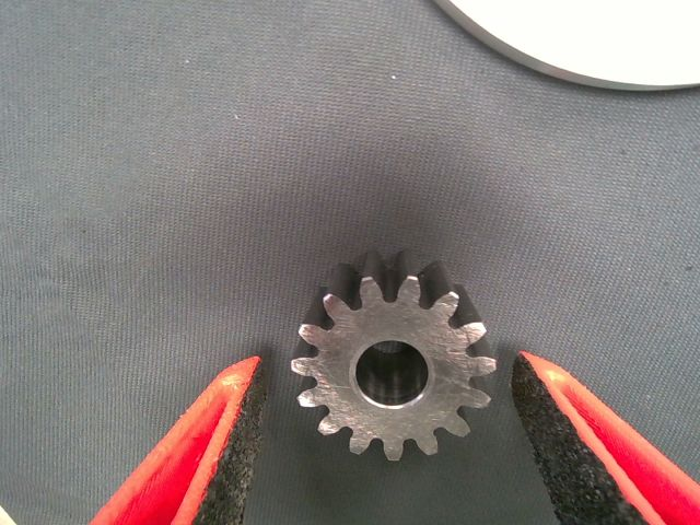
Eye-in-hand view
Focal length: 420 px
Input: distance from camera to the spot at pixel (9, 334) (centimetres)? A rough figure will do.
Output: 12cm
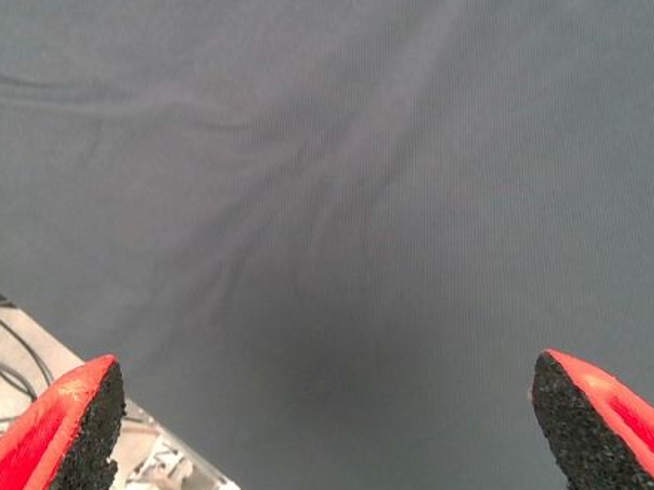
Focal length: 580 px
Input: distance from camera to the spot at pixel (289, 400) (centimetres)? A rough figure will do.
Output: 29cm
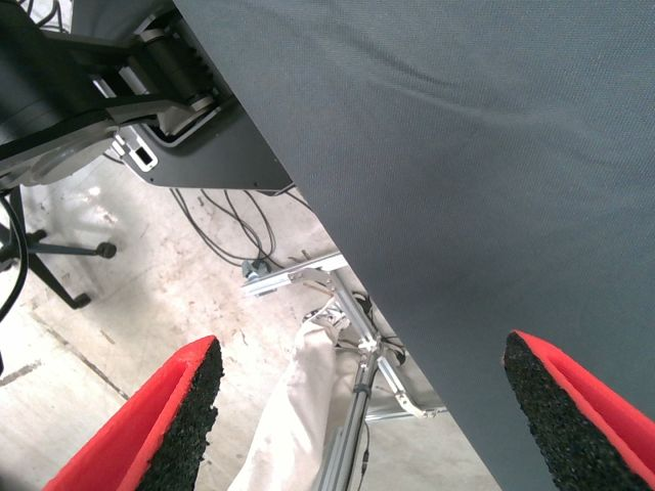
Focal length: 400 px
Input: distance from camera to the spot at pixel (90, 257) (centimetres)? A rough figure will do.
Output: 167cm
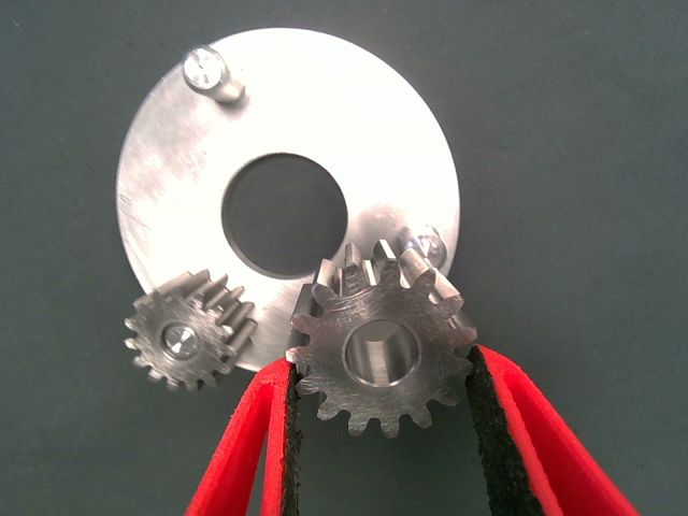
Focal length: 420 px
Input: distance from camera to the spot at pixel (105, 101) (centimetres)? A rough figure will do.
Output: 16cm
